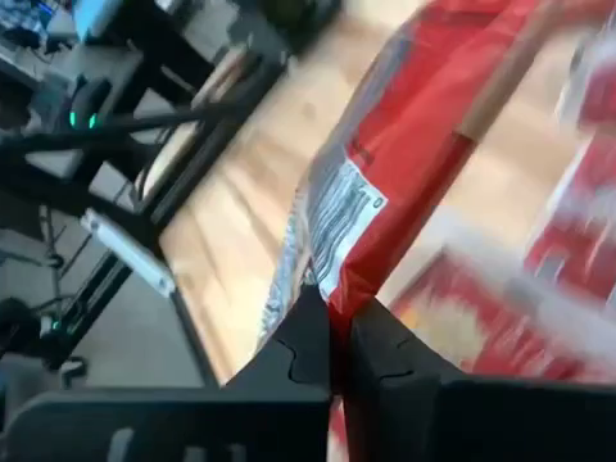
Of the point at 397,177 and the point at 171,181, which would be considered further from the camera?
the point at 171,181

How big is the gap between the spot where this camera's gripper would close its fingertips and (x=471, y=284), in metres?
0.207

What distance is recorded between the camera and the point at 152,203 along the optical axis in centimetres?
60.9

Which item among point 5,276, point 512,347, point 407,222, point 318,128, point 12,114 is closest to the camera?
point 407,222

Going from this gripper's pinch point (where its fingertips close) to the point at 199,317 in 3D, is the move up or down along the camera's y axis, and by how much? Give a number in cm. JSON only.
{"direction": "down", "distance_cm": 8.1}

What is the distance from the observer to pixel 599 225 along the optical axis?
10.24 inches

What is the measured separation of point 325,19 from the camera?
54.1 centimetres

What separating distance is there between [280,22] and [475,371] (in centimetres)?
47.2

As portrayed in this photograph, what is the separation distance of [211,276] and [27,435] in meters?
0.467

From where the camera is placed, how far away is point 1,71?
1.149 meters

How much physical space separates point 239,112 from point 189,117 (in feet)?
0.229

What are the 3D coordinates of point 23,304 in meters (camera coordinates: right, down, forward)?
(-0.433, 0.112, 0.601)

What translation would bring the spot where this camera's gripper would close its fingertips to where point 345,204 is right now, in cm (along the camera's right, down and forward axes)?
(0.7, -2.6, 0.3)

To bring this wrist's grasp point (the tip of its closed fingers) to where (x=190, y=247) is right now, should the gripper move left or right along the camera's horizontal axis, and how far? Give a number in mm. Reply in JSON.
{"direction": "left", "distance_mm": 159}

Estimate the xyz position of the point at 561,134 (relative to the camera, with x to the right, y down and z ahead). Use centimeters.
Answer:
(17.6, -6.8, 30.2)

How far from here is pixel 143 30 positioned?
0.818m

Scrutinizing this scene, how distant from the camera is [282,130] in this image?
511 mm

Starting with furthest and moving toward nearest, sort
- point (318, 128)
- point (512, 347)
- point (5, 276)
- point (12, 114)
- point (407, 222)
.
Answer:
point (5, 276)
point (12, 114)
point (318, 128)
point (512, 347)
point (407, 222)

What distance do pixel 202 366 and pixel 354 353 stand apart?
0.404 meters

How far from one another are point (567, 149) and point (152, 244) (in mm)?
505

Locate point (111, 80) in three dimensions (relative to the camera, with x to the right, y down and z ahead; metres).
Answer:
(-0.385, -0.294, 0.786)

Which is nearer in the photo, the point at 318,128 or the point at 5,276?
the point at 318,128

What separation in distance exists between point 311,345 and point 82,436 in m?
0.043

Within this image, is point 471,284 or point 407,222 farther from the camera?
point 471,284

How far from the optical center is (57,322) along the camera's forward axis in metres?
0.630

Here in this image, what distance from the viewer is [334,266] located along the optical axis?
103mm

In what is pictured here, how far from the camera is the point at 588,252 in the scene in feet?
0.854
